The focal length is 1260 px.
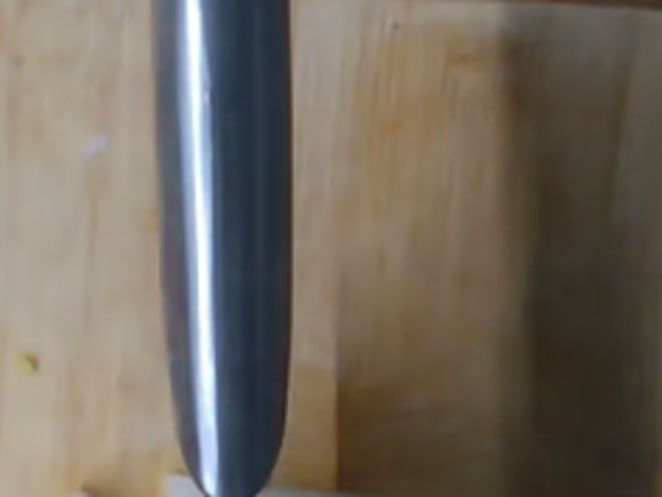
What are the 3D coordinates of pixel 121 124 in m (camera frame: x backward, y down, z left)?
(-0.297, -0.029, 0.050)

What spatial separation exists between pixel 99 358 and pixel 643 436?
5.18 inches

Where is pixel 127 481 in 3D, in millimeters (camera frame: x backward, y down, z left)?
(-303, 57, 50)

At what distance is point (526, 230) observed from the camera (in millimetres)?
301

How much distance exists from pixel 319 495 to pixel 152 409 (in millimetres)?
45

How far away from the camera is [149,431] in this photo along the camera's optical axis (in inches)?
11.91

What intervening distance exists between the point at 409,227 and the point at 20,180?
0.093 meters

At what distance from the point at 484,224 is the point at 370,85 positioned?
0.043m

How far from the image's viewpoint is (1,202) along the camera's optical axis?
297 mm

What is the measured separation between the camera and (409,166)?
0.300m

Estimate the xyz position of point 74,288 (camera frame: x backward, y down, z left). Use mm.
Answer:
(-299, 10, 62)

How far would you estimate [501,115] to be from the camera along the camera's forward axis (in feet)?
0.981

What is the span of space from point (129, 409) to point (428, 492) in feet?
0.247

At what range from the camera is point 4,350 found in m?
0.300

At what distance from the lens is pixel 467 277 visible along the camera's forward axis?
0.302m

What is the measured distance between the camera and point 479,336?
11.92 inches

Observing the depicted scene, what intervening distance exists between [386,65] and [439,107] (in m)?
0.016

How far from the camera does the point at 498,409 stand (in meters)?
0.304
